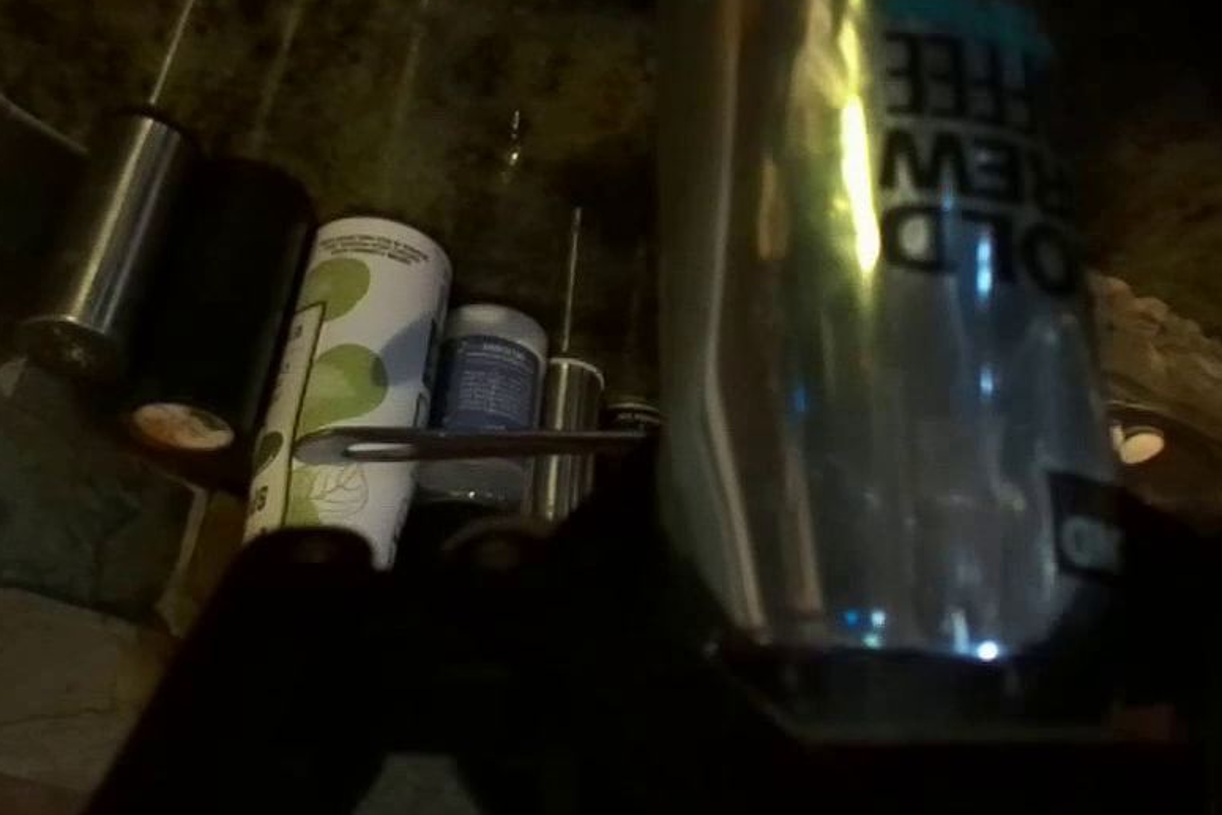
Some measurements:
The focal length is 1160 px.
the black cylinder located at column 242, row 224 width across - 41 mm.
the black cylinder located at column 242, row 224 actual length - 98 mm.
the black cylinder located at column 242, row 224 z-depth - 376 mm.
